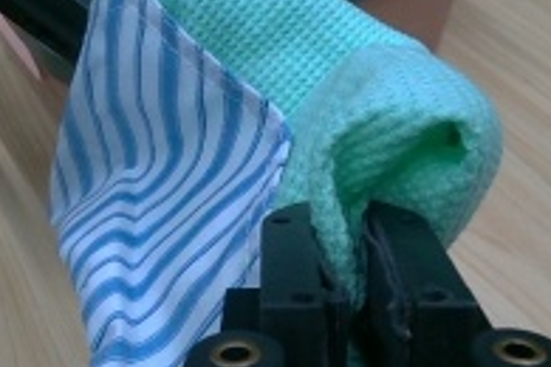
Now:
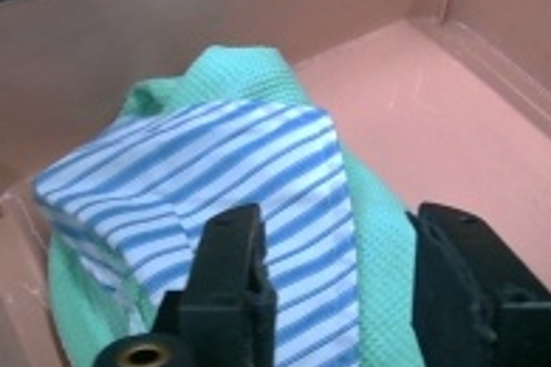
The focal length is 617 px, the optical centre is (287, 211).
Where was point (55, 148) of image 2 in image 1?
hidden
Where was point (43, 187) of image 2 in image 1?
hidden
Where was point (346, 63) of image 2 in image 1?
out of view
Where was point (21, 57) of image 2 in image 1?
out of view
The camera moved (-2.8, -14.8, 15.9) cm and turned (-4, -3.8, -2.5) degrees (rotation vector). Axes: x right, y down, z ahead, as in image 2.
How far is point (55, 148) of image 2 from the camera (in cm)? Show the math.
In image 1: hidden, so can't triangulate
Estimated depth ~ 24.8 cm
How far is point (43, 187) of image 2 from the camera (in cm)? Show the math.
In image 1: hidden, so can't triangulate
Estimated depth ~ 20.9 cm
